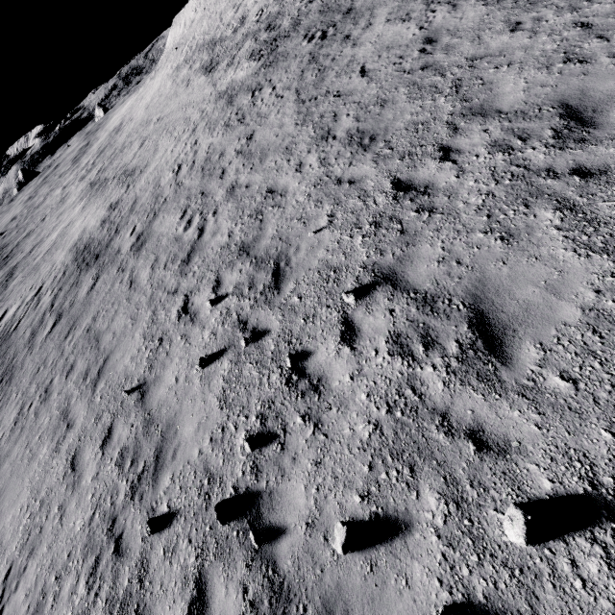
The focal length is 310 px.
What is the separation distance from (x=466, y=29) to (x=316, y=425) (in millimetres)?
10534

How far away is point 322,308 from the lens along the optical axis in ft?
18.2

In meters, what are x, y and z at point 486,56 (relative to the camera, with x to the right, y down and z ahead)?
(4.10, -5.75, 7.04)

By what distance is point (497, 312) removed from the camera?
13.1ft

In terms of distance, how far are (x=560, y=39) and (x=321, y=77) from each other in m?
7.71

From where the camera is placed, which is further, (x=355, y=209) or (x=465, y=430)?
(x=355, y=209)

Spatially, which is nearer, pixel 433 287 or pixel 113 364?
pixel 433 287

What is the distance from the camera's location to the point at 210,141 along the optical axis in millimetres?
14359

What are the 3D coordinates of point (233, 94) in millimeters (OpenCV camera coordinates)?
(-4057, -11594, 16750)

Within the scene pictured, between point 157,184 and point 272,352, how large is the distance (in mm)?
13912

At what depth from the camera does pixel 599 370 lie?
321 cm

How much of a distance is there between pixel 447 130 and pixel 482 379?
5.34m

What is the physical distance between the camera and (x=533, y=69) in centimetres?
604

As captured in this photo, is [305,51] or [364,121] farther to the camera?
[305,51]

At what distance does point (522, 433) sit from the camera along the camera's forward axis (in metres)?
3.25

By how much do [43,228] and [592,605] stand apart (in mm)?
39045

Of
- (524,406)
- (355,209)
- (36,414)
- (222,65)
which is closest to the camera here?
(524,406)

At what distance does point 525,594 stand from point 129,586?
5184mm

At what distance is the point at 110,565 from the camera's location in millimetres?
4918

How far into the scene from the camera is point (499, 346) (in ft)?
12.4

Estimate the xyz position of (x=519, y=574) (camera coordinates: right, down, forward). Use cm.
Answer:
(189, 238, 274)

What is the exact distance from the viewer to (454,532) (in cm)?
310

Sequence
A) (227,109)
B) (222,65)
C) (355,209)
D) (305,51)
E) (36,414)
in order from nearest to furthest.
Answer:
1. (355,209)
2. (36,414)
3. (305,51)
4. (227,109)
5. (222,65)
